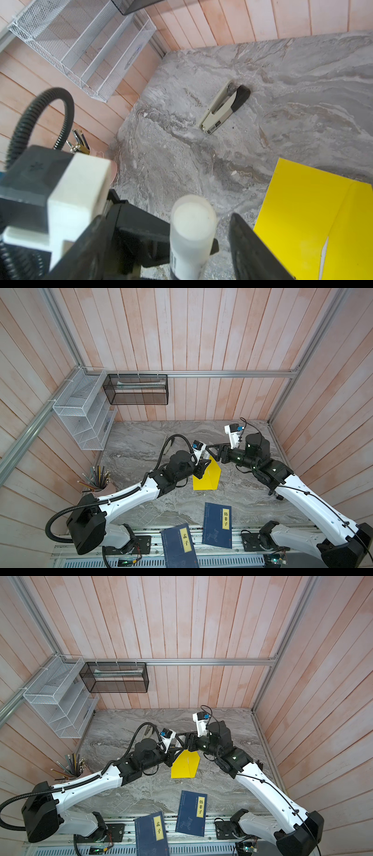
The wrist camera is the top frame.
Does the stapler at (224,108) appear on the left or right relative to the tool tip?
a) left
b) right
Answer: b
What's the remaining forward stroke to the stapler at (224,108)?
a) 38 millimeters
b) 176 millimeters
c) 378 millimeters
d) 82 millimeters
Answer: c
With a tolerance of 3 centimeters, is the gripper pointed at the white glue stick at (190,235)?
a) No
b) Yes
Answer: b
